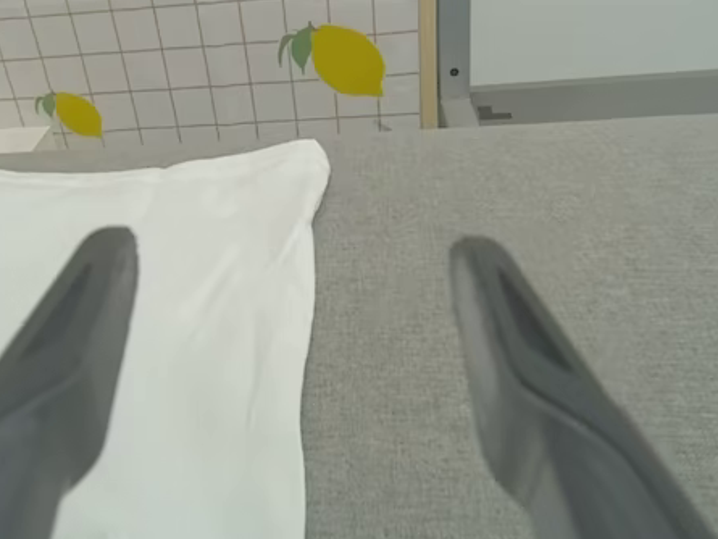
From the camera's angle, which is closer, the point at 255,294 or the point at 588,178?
the point at 255,294

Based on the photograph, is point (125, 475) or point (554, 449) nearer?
point (554, 449)

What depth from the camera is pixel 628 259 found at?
0.31 meters

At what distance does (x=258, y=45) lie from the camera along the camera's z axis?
87.6 centimetres

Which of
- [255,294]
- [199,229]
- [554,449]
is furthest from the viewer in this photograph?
[199,229]

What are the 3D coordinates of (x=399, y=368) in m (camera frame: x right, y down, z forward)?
(0.013, 0.031, 0.263)

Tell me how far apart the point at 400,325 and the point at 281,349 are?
1.66 inches

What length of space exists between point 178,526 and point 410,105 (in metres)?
0.75

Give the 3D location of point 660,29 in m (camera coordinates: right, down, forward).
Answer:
(0.378, -0.302, 1.020)

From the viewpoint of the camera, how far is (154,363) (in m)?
0.27

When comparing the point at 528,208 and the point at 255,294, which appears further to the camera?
the point at 528,208

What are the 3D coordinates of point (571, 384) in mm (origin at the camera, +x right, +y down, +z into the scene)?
(22, 12, 87)

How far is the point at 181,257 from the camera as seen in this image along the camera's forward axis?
31.6cm

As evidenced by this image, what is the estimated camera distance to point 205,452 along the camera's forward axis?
238 mm

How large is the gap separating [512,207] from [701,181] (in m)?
0.08

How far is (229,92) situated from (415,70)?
216 millimetres

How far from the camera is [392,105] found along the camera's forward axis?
0.91 metres

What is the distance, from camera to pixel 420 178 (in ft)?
1.20

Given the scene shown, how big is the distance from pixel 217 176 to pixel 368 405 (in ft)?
0.52

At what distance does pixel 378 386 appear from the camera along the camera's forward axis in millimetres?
258

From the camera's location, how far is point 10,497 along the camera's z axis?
7.1 cm

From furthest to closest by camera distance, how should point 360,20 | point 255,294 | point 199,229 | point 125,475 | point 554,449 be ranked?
1. point 360,20
2. point 199,229
3. point 255,294
4. point 125,475
5. point 554,449

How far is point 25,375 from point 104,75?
89.3 cm
